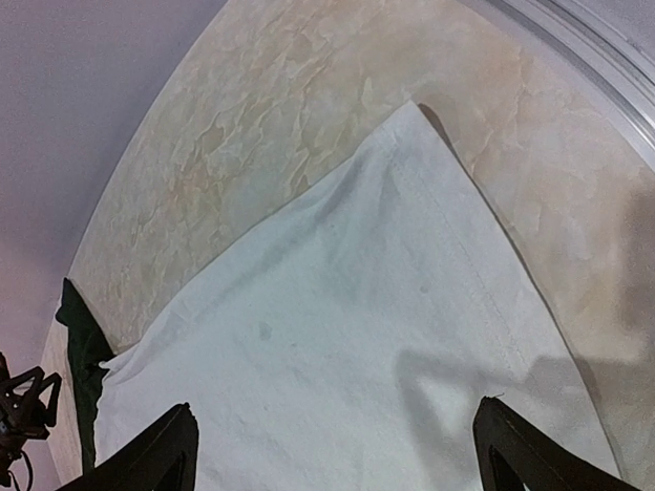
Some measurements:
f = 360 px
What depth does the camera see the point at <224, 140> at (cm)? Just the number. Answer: 25
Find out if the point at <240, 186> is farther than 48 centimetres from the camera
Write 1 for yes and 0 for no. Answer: 0
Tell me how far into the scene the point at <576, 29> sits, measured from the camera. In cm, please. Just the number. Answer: 14
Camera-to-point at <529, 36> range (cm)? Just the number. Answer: 14
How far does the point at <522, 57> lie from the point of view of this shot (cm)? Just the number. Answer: 14
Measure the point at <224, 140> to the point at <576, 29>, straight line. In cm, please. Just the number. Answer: 25
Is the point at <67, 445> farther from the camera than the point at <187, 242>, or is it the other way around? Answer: point at <67, 445>
